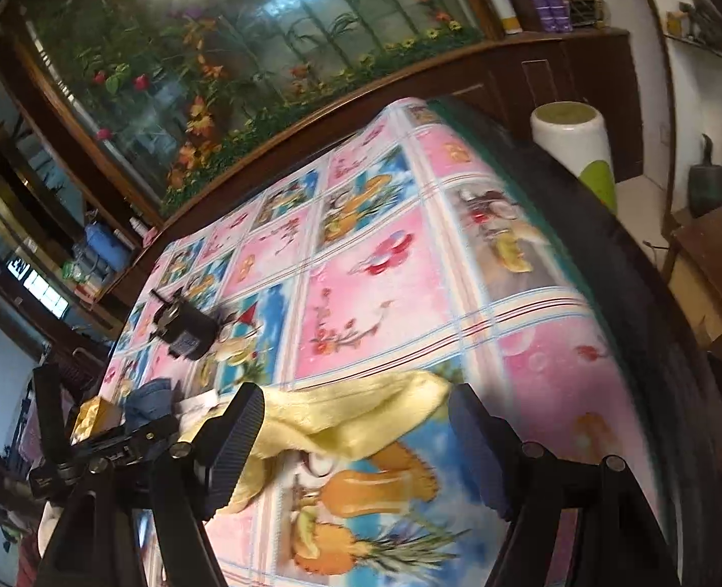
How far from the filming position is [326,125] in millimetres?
1105

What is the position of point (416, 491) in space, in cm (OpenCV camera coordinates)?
(2.8, 9.8, 13.2)

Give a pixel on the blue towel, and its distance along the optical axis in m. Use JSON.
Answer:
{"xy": [152, 397], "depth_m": 0.283}

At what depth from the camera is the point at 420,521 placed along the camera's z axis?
0.120 metres

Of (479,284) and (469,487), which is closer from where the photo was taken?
(469,487)

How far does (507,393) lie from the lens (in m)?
0.134

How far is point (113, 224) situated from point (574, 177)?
200.8cm

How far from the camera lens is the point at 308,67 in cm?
101.6

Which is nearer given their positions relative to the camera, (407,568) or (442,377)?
(407,568)

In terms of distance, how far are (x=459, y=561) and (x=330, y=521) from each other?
0.258 ft

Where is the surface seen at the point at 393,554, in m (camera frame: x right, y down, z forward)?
(0.017, 0.129, 0.114)

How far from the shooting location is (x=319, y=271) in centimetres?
30.8

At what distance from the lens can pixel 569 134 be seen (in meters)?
0.733

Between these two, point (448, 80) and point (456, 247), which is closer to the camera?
point (456, 247)

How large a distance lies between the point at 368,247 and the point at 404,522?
0.219m

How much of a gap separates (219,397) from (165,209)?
1.564 m

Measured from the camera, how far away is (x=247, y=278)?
0.383 metres

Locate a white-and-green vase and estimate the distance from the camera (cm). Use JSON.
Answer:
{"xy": [577, 149], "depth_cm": 74.8}

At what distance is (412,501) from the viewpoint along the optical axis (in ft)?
0.425
